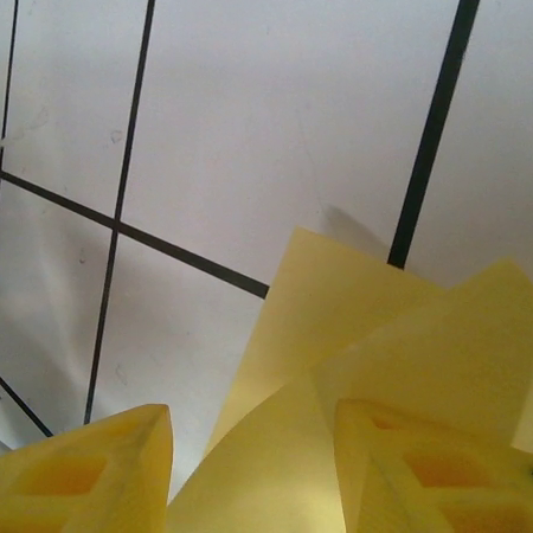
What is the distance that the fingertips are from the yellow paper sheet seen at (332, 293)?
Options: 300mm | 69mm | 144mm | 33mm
33mm
